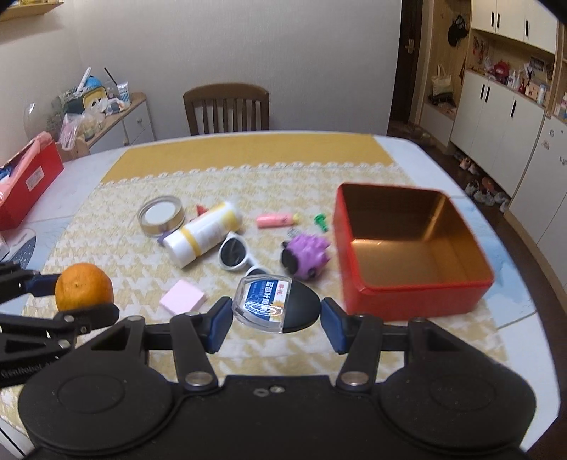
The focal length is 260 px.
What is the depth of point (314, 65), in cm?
105.6
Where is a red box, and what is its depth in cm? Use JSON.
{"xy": [410, 257], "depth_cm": 34.4}
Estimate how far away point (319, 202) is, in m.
0.427
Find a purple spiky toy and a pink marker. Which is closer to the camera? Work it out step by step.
Purple spiky toy: at (304, 254), depth: about 29.3 cm
Pink marker: at (264, 221), depth: about 37.9 cm
Compare the depths: 29.3 < 37.9
Closer to the camera: purple spiky toy
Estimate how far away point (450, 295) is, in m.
0.237
